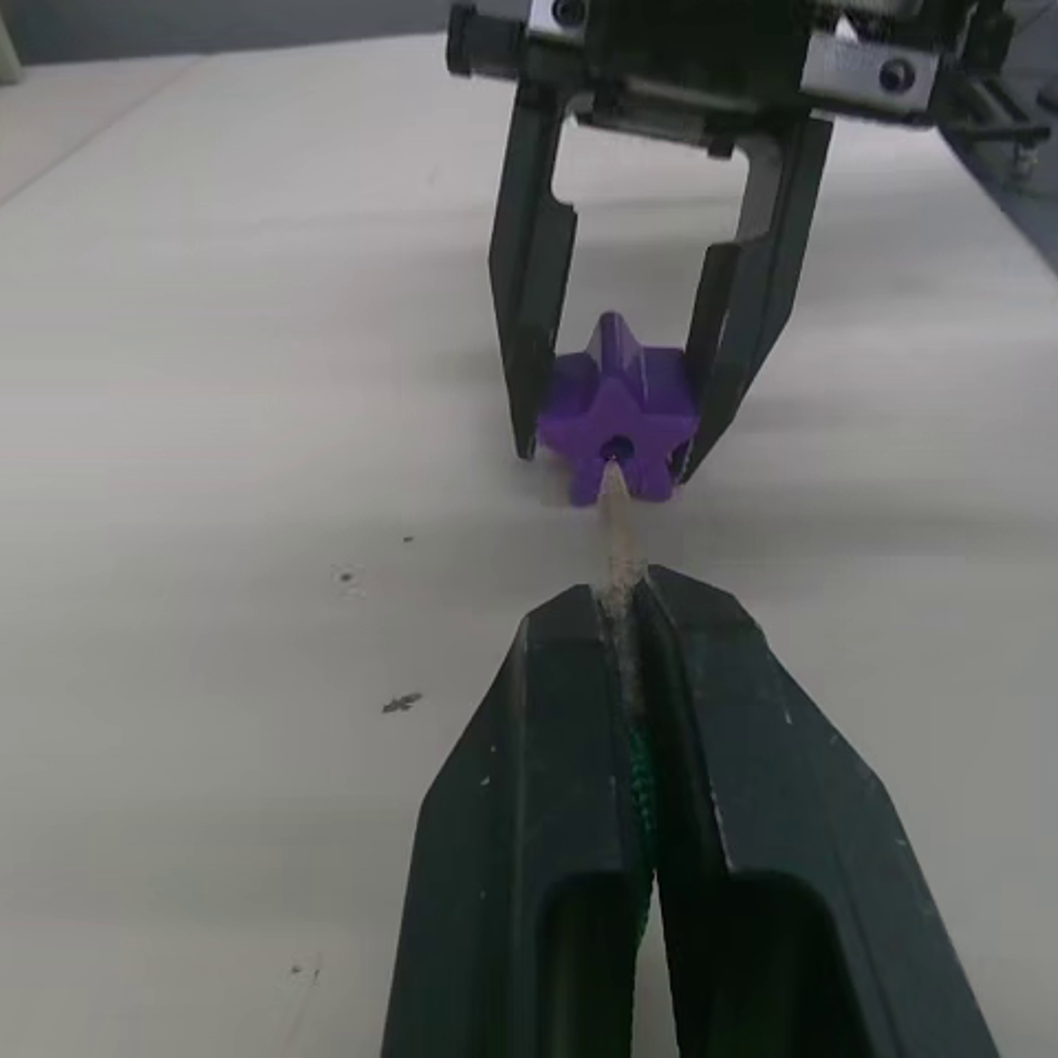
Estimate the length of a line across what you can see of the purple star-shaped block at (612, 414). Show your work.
Real size ≈ 2.8 cm
Endpoints: (549, 390), (683, 442)
Apparent size = √((683 − 549)² + (442 − 390)²) = 144 px
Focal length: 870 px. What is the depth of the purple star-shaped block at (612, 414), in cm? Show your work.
Distance from the camera = focal length × real size ÷ apparent size = 870 × 2.8 ÷ 144 = 16.9 cm
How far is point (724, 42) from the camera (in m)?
0.142
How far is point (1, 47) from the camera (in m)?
0.517
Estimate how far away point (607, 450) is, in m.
0.176
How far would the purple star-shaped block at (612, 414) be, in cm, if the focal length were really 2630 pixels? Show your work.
Distance from the camera = focal length × real size ÷ apparent size = 2630 × 2.8 ÷ 144 = 51.1 cm
